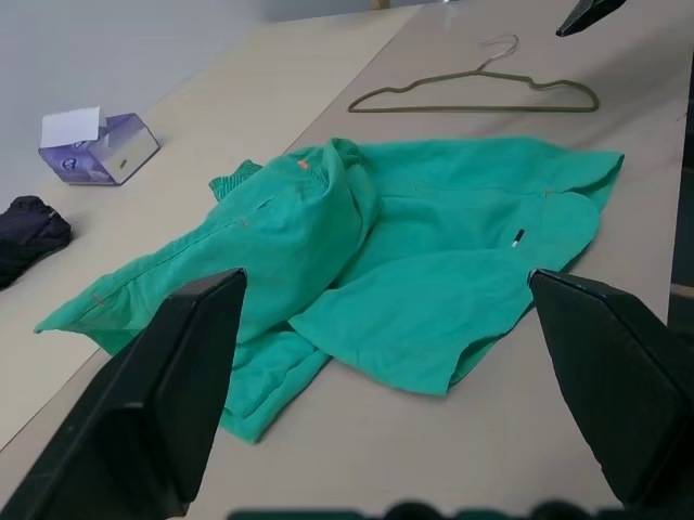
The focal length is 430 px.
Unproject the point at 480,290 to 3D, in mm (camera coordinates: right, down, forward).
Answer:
(88, 20, 280)

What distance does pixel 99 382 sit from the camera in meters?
0.063

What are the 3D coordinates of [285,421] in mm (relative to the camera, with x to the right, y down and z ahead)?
(-35, 96, 253)

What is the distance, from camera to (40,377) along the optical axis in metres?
0.343

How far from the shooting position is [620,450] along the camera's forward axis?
2.77 inches

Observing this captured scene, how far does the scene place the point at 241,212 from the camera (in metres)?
0.281

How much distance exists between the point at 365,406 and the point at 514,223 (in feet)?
0.551

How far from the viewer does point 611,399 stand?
0.073 m

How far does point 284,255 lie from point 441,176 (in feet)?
0.548

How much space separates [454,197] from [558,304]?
26.6cm

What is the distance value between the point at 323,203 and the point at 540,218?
0.154m

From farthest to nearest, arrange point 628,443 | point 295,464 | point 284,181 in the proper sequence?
point 284,181 > point 295,464 > point 628,443

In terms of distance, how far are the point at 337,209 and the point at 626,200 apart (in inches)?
8.17

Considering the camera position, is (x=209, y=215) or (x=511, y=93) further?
(x=511, y=93)

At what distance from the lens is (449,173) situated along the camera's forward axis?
36.7cm

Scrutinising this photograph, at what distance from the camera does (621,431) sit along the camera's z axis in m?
0.070

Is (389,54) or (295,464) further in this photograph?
(389,54)

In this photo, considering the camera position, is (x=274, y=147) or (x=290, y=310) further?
(x=274, y=147)

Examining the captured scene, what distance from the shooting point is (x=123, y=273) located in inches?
10.83

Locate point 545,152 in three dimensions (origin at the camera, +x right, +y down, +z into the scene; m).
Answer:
(0.163, -0.088, 0.345)

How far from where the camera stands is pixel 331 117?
1.714 ft

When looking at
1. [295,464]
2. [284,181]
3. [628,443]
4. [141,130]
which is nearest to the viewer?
[628,443]

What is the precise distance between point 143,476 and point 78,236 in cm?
51.4
